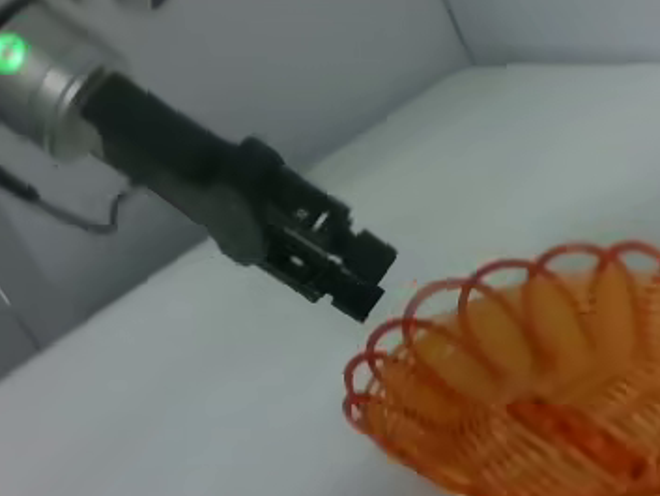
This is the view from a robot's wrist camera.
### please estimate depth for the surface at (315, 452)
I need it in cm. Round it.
53

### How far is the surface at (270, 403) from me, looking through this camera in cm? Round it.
59

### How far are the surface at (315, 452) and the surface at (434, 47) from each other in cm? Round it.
54

